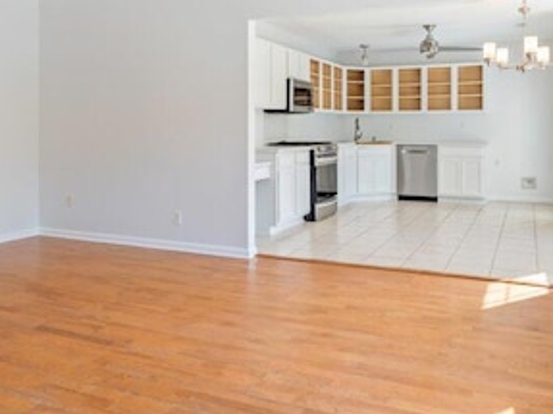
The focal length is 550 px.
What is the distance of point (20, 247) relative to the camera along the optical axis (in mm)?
5633

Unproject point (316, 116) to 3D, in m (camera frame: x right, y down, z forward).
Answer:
(0.65, -1.47, 8.53)

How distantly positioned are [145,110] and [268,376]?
11.2ft

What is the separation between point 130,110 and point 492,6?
3.91 m

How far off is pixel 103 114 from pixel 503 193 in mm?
6041

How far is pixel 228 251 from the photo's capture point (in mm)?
5210

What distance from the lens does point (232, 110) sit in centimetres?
503

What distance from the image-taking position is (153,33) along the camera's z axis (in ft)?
17.3

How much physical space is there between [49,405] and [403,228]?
4.60 m

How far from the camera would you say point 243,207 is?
5.12 meters

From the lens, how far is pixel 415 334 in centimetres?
329

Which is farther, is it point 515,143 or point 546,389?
point 515,143

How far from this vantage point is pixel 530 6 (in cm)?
549

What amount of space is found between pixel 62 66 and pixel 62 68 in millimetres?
21

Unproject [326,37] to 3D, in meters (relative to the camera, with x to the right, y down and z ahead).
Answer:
(0.74, -2.50, 7.69)

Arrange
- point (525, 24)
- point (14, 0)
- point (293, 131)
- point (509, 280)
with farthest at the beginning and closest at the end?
point (293, 131)
point (525, 24)
point (14, 0)
point (509, 280)

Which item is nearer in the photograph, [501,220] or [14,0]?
[14,0]

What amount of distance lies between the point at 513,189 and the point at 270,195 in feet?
14.3

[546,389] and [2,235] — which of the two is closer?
[546,389]

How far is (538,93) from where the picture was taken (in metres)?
7.99

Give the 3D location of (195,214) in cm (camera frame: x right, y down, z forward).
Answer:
(-77, 4, 534)

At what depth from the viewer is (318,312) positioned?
368 centimetres

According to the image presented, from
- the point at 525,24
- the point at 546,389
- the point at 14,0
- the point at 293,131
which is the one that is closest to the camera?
the point at 546,389
